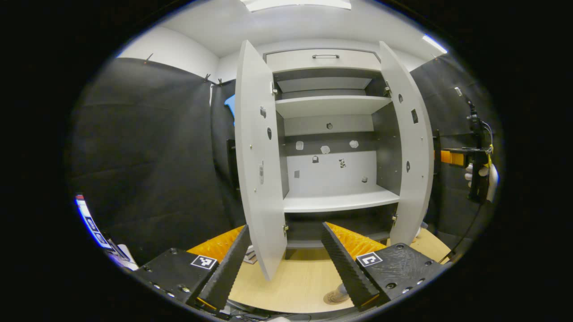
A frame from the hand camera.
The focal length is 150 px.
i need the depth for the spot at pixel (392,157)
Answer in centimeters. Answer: 47.8
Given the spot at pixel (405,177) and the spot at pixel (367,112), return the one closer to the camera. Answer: spot at pixel (405,177)
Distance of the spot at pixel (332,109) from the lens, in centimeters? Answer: 59.3
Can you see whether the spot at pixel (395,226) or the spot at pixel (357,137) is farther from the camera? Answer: spot at pixel (357,137)
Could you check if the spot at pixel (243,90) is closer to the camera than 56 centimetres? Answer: yep
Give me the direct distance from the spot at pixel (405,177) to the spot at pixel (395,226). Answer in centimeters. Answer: 23.1
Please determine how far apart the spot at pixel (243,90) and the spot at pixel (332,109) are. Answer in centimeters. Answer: 47.2
